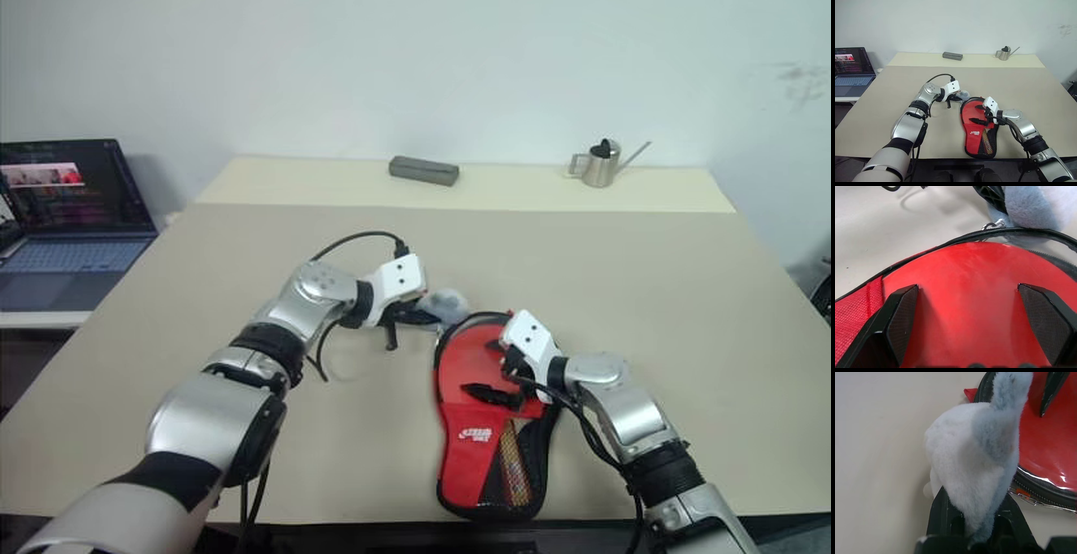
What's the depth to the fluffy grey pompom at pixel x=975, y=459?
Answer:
57 millimeters
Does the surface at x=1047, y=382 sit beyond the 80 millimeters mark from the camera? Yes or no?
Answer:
yes
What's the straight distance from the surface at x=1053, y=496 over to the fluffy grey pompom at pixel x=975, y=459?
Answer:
98 millimeters
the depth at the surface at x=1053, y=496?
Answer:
118 millimeters
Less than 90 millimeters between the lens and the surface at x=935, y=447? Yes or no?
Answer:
yes
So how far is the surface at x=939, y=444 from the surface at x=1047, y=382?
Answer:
123 millimeters
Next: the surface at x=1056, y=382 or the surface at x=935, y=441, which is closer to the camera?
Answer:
the surface at x=935, y=441
